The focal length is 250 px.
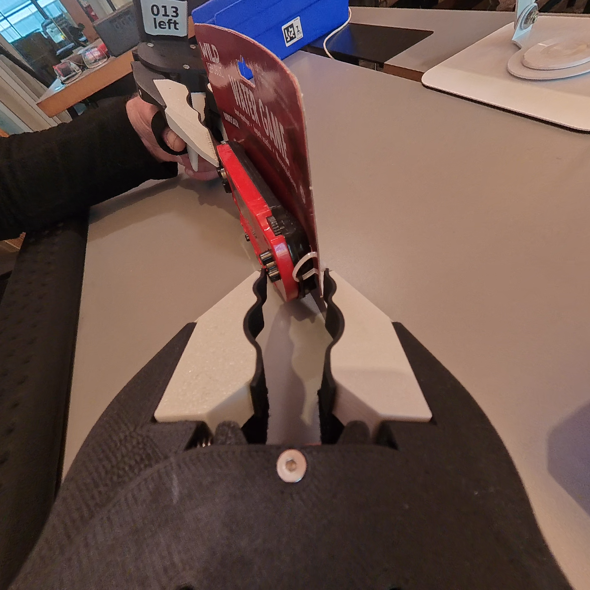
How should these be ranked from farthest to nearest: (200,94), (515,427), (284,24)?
(284,24)
(200,94)
(515,427)

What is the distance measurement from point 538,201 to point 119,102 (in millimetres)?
447

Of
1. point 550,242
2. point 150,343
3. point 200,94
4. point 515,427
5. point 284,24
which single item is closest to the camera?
point 515,427

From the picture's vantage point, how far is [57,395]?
216mm

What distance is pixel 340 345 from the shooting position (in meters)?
0.083

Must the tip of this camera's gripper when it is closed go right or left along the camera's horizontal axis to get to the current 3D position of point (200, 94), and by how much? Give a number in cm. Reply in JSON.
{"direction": "left", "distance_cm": 9.8}

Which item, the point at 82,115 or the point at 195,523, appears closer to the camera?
the point at 195,523

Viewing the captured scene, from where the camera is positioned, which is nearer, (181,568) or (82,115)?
(181,568)

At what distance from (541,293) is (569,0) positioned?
293.3 centimetres

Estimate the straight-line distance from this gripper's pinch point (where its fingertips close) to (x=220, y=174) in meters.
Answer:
0.116

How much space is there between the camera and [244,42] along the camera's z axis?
0.379 feet

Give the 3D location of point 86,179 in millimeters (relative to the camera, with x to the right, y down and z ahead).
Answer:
(-280, -156, 333)

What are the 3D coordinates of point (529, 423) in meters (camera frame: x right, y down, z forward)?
(0.118, 0.065, 0.124)

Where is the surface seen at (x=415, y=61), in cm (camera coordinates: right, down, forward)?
(17.1, -33.1, 35.1)

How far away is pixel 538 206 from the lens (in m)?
0.184

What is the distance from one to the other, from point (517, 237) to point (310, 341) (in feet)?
0.542

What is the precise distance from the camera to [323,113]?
1.159 ft

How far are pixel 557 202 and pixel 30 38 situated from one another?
654.0 centimetres

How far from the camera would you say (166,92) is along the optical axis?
0.723 feet

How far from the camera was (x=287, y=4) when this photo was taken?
0.460 m

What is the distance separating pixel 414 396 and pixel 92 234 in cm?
47.0

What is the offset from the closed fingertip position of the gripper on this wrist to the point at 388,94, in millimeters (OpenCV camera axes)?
(123, -251, 175)

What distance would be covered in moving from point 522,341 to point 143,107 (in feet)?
1.301

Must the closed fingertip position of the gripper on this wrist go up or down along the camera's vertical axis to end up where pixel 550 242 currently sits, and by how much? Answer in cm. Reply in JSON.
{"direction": "up", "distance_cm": 2.0}

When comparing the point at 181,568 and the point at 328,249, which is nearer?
the point at 181,568

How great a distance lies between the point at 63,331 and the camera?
0.255 meters

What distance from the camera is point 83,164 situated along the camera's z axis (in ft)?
1.050
